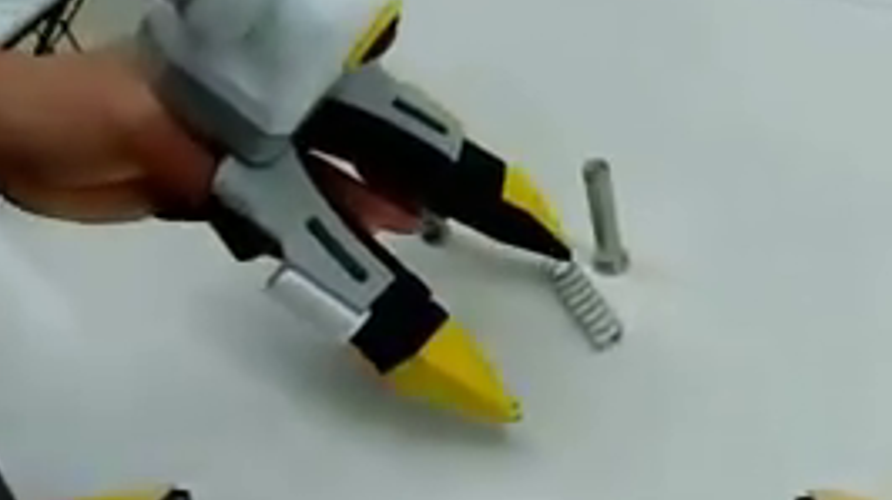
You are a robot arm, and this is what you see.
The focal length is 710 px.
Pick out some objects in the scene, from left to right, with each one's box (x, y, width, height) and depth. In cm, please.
metal spring: [550, 262, 74, 90]; 30.5 cm
metal bolt: [583, 158, 47, 117]; 31.7 cm

